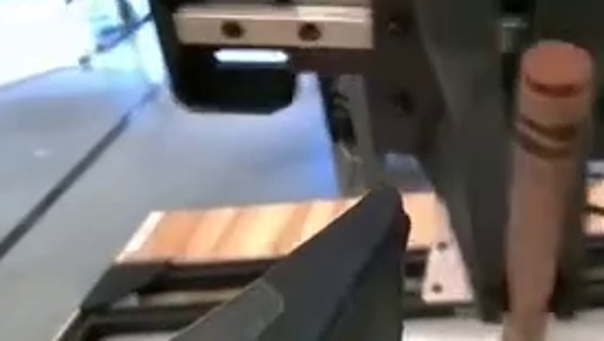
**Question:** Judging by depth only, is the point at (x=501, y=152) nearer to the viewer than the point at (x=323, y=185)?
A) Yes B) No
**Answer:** A) Yes

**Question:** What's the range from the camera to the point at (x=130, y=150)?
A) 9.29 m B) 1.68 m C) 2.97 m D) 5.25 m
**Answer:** C) 2.97 m

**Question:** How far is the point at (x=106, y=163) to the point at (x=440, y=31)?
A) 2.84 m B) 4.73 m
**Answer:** A) 2.84 m

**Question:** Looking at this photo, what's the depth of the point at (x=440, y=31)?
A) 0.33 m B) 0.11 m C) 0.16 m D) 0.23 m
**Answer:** C) 0.16 m

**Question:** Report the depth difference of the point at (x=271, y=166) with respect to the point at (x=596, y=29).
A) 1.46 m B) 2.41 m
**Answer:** B) 2.41 m

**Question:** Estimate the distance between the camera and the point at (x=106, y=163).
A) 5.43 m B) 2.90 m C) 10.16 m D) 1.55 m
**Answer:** B) 2.90 m

